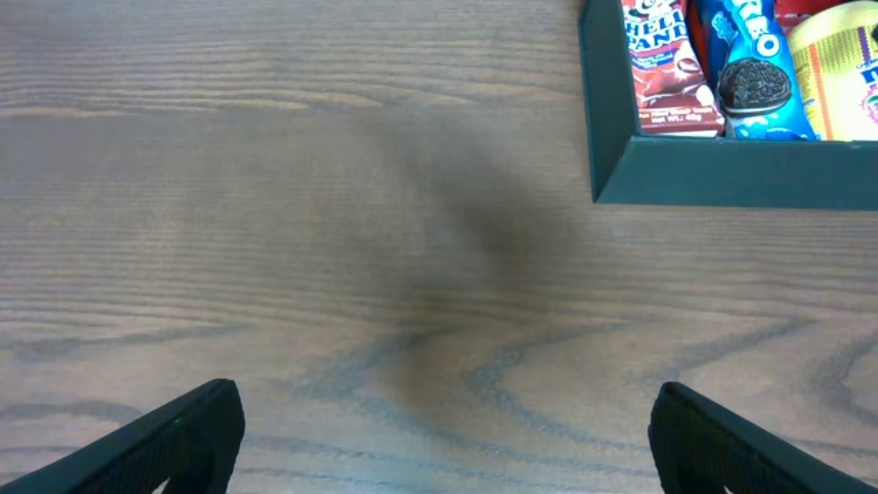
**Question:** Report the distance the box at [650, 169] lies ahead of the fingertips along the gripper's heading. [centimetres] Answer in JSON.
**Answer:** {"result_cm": 20.4}

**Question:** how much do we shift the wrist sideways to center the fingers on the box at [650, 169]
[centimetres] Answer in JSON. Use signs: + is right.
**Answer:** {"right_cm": 13.2}

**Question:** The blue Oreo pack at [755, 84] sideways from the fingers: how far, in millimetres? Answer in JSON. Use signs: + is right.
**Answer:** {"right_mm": 188}

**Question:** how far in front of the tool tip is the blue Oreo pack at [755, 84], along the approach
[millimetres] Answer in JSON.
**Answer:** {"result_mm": 211}

